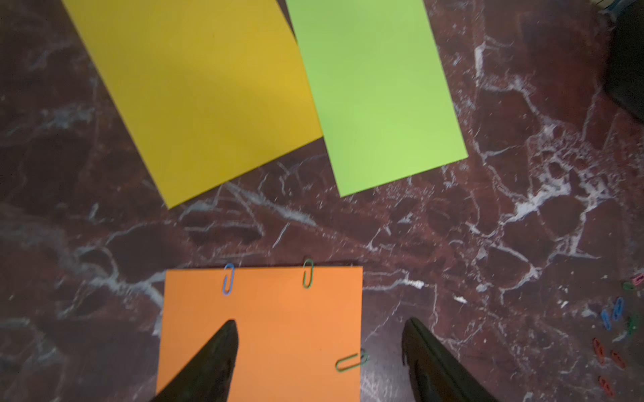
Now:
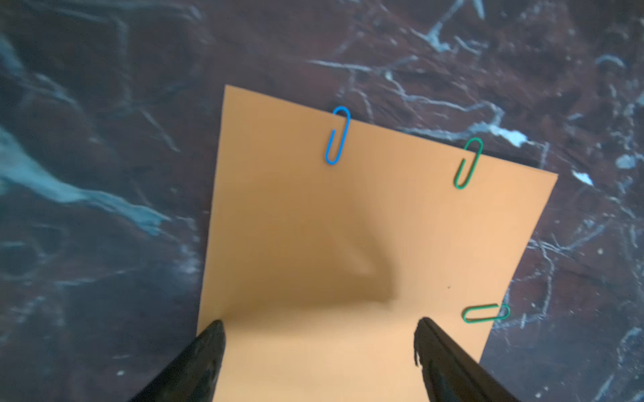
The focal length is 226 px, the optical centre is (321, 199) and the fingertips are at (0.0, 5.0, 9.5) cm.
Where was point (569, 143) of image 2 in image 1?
[447, 282]
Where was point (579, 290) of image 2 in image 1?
[481, 368]
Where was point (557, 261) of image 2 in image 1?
[460, 350]
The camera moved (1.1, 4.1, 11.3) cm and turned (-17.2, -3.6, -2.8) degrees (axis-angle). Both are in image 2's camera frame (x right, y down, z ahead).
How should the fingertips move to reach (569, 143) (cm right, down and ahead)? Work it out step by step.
In image 1: (447, 282)
Lens distortion: small
Without the rotation = (447, 282) rotated by (17.2, 3.6, 2.8) degrees = (455, 218)
Shift in x = 455 - 569 = -114 px
Pixels from centre = 455 - 321 = 134 px
Depth = (focal length · move right - pixels from centre · move ahead) / shift = (226 · 1.1 - 134 · 11.3) / (-114) = (248.6 - 1514.2) / (-114) = -1265.6 / (-114) = 11.1 cm
Right of the camera ≈ 12.2 cm
Down from the camera ≈ -2.6 cm
Offset = (right, down, depth) - fingertips = (12.2, -2.6, 11.1) - (0.0, 5.0, 9.5) = (12.2, -7.6, 1.6) cm
Between the fingers? no
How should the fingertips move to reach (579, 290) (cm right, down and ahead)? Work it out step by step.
In image 1: (481, 368)
Lens distortion: small
Without the rotation = (481, 368) rotated by (17.2, 3.6, 2.8) degrees = (469, 291)
Shift in x = 469 - 579 = -110 px
Pixels from centre = 469 - 321 = 148 px
Depth = (focal length · move right - pixels from centre · move ahead) / shift = (226 · 1.1 - 148 · 11.3) / (-110) = (248.6 - 1672.4) / (-110) = -1423.8 / (-110) = 12.9 cm
Right of the camera ≈ 14.8 cm
Down from the camera ≈ 4.9 cm
Offset = (right, down, depth) - fingertips = (14.8, 4.9, 12.9) - (0.0, 5.0, 9.5) = (14.8, -0.1, 3.4) cm
Between the fingers? no
